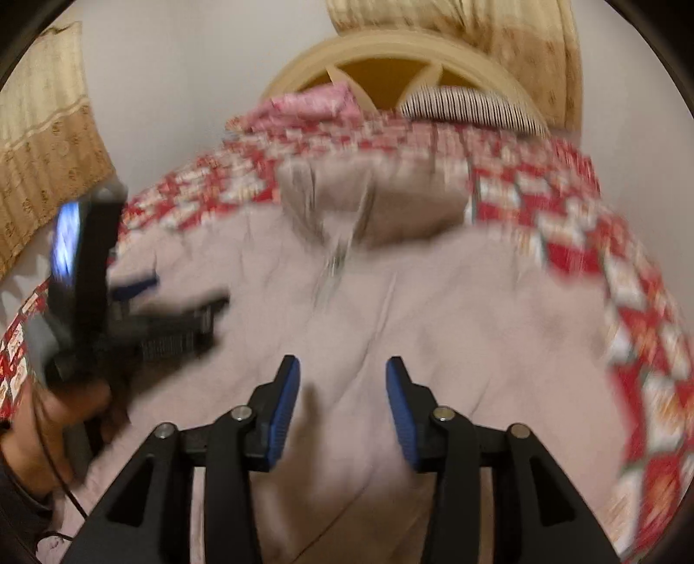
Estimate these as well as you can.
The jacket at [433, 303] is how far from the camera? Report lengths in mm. 178 millimetres.
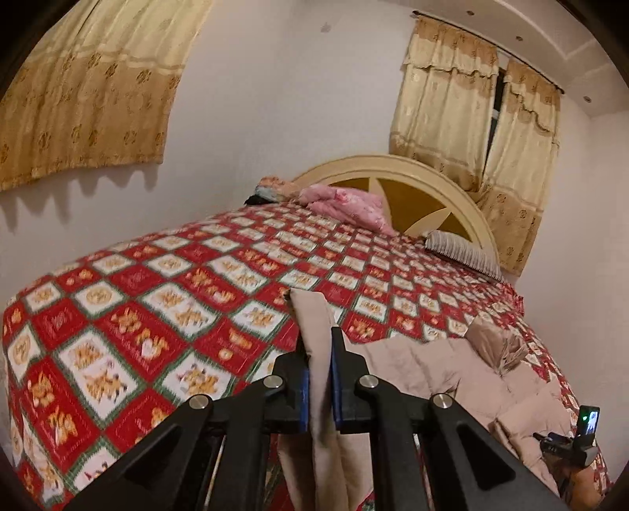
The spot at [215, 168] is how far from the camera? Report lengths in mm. 1498 millimetres.
